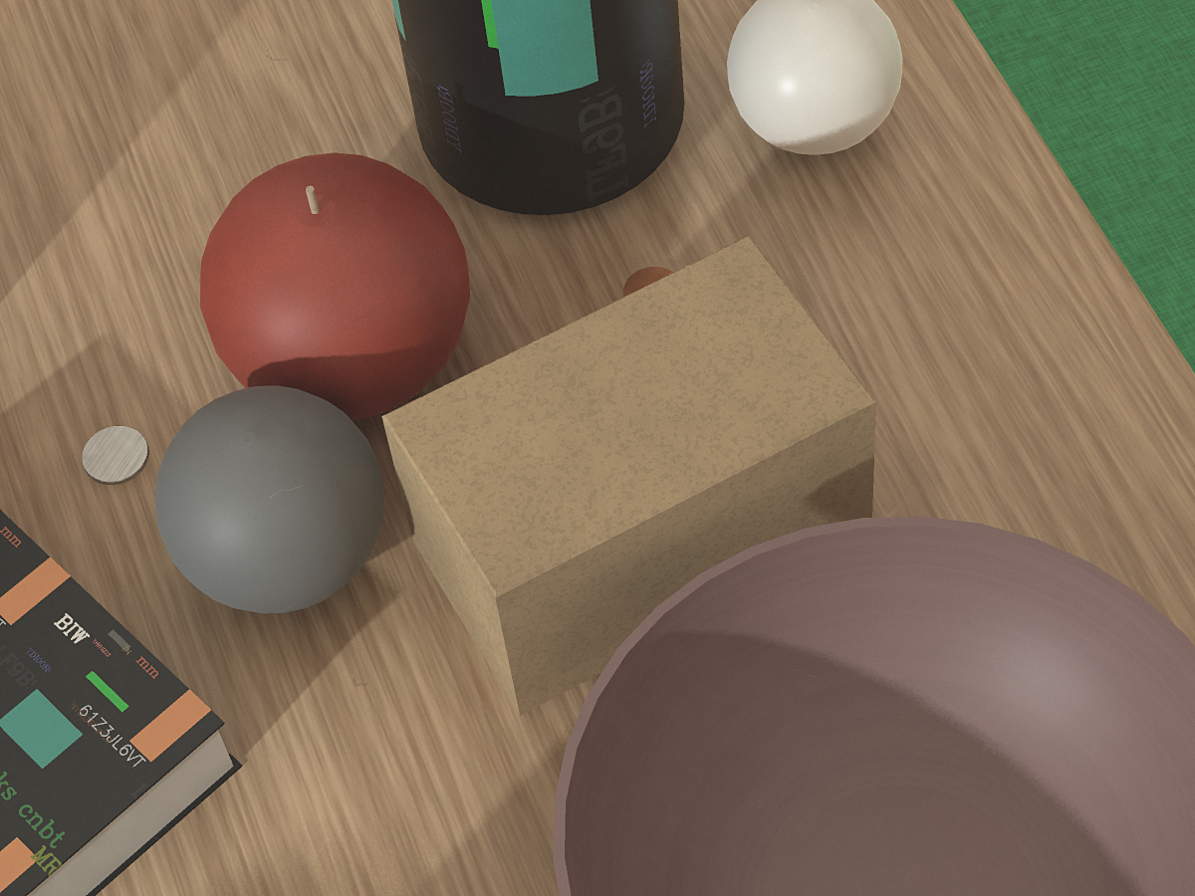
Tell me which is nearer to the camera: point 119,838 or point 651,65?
point 119,838

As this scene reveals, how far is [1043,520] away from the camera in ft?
2.57

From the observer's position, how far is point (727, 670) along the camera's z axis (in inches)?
28.66

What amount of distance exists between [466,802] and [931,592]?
14.5cm

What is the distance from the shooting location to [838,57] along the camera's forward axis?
82.0cm

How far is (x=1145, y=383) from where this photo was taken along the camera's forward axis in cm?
80.6

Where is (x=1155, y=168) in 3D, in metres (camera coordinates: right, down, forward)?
(0.403, -0.202, 1.889)

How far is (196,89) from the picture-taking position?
900mm

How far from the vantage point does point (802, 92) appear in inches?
32.39

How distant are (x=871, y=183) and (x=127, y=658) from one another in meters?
0.29

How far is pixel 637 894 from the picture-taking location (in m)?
0.70

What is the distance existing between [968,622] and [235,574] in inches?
8.14

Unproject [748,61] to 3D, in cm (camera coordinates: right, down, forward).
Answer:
(4.8, -12.3, 83.1)

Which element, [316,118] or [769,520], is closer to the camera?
[769,520]

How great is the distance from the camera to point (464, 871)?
2.407ft

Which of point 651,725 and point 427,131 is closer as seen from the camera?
point 651,725

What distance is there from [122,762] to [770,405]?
0.21m
